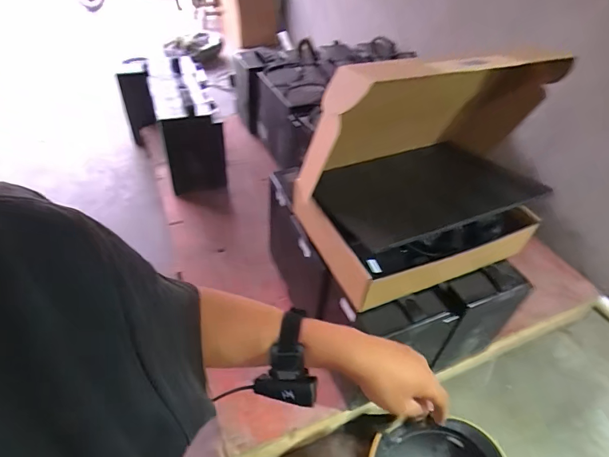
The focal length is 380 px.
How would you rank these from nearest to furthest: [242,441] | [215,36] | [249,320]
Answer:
[249,320]
[242,441]
[215,36]

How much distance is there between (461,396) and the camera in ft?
2.884

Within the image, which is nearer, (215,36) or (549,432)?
(549,432)

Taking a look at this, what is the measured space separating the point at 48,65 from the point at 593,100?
4.989 feet

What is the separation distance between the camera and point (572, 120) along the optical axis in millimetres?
1183

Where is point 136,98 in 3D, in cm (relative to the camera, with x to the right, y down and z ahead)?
(-42.3, -32.6, 95.9)

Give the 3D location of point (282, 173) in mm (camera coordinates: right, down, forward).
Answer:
(-47, -116, 806)

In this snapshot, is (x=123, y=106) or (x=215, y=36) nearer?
(x=123, y=106)

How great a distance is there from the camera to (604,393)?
3.040ft

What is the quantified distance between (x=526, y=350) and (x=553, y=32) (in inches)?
33.91

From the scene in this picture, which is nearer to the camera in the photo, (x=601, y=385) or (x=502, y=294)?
(x=502, y=294)

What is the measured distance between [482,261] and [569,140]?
0.833 metres

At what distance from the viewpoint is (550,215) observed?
112.5 cm

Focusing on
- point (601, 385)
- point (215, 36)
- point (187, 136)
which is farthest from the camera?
point (215, 36)

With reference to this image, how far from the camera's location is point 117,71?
919 millimetres

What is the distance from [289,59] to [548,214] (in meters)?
0.867

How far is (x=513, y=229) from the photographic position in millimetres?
652

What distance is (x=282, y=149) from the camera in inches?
42.62

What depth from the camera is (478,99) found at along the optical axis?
714 millimetres

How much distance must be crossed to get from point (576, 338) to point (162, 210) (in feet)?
3.752

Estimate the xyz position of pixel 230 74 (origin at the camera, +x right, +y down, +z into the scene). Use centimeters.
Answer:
(-23.1, -47.9, 118.1)

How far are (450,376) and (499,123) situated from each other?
0.577 m

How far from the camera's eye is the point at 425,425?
731mm
